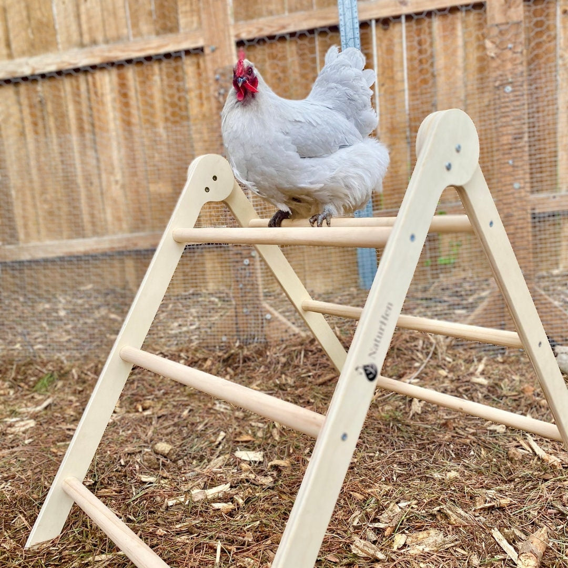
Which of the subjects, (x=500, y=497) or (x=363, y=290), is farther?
(x=363, y=290)

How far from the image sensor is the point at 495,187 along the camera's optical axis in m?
2.12

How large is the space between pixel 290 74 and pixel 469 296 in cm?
133

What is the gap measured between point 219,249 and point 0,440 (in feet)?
4.06

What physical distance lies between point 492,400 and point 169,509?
1146mm

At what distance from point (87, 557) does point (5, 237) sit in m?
2.06

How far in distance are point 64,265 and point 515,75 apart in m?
2.35

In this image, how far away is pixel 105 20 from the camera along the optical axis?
2.36 meters

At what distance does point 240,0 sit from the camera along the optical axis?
7.24ft

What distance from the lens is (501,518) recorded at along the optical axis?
3.64 ft

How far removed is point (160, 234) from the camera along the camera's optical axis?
2428 mm

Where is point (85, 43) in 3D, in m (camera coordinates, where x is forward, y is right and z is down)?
(2.40, -0.99, -1.20)

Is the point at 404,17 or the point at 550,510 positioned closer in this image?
the point at 550,510

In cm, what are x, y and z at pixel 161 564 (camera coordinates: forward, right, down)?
(85, -22, 49)

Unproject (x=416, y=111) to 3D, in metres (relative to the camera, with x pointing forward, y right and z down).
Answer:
(2.18, 0.60, -0.78)

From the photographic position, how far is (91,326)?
2510mm

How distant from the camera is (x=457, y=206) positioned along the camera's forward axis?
2.21m

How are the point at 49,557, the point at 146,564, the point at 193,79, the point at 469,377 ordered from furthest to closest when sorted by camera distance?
1. the point at 193,79
2. the point at 469,377
3. the point at 49,557
4. the point at 146,564

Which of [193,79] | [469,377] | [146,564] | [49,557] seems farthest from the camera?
[193,79]

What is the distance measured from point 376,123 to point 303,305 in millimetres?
609

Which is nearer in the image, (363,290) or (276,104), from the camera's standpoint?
(276,104)

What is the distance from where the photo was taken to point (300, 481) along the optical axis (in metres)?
1.29

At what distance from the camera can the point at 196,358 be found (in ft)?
7.10
